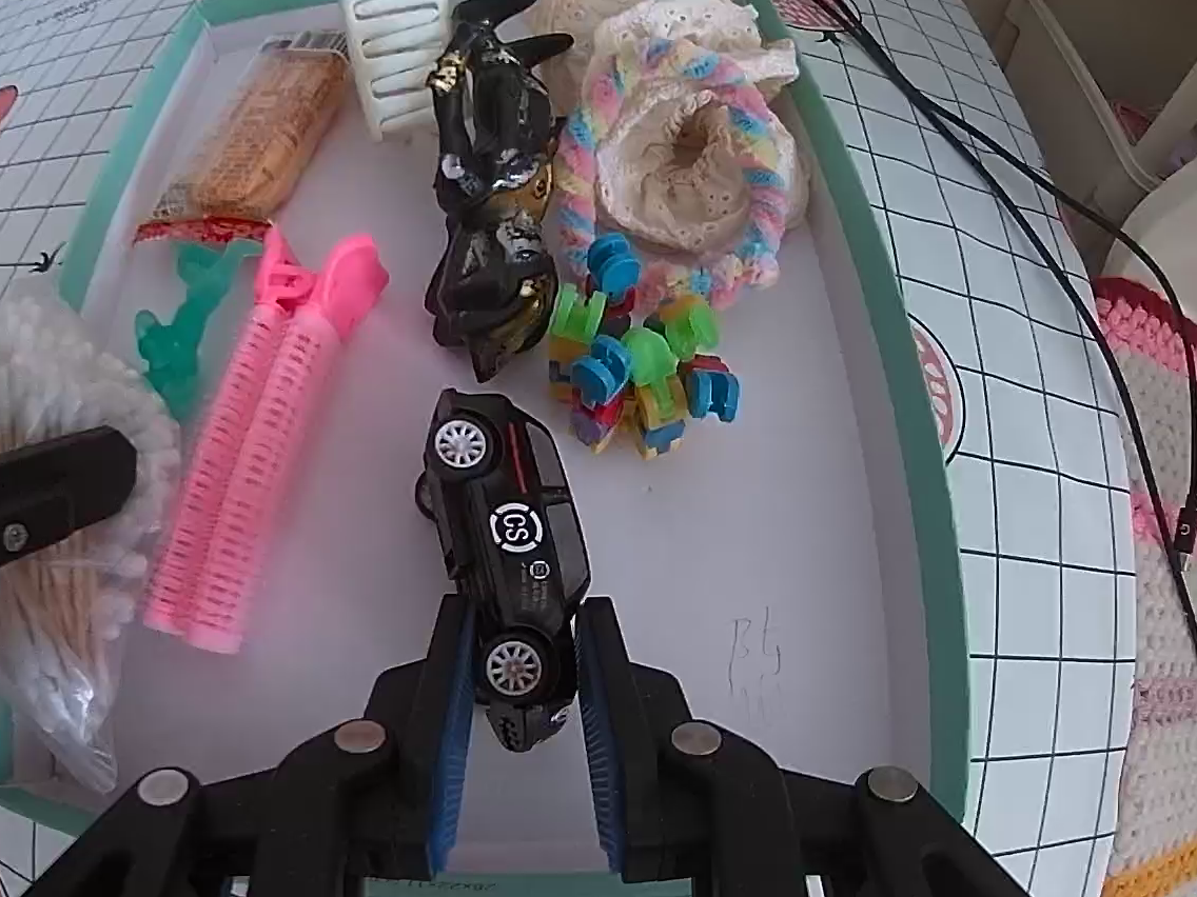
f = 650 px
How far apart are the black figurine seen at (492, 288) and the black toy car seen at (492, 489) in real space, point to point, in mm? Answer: I'd say 48 millimeters.
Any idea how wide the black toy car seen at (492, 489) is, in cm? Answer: That'd be about 2.6 centimeters.
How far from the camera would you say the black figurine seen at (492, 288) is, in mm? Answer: It's about 144 millimeters away.
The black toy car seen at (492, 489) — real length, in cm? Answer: That's around 6.7 centimeters.
